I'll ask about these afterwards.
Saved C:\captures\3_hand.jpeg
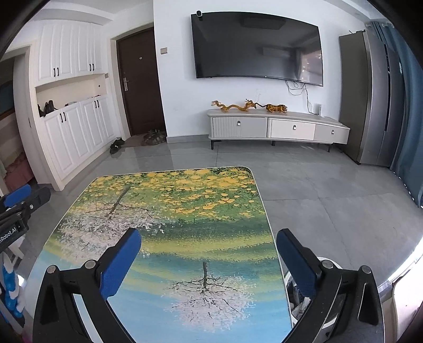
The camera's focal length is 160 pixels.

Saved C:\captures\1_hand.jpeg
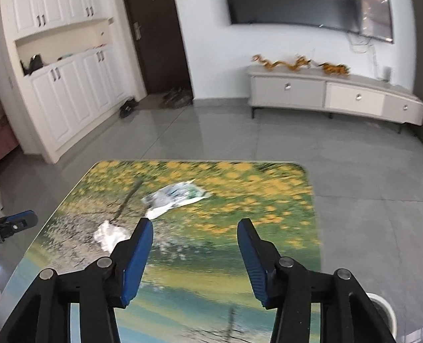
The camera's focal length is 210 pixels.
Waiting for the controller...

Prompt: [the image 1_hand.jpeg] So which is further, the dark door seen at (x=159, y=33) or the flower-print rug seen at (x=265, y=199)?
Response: The dark door

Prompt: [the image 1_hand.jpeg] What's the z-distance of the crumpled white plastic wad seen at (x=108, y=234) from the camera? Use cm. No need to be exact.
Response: About 32 centimeters

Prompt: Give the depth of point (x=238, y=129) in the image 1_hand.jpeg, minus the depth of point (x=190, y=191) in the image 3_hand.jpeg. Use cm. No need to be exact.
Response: 115 centimeters

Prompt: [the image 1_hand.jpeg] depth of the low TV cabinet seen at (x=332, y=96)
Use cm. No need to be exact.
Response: About 136 centimeters

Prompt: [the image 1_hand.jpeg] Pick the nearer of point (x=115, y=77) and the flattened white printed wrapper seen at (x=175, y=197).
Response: The flattened white printed wrapper seen at (x=175, y=197)

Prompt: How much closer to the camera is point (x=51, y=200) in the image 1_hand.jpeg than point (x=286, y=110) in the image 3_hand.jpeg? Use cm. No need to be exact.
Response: 53 centimeters

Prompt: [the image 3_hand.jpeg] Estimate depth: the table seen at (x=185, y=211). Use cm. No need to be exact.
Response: About 37 centimeters

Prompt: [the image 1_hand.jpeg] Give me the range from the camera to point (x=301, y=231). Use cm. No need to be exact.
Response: About 31 centimeters

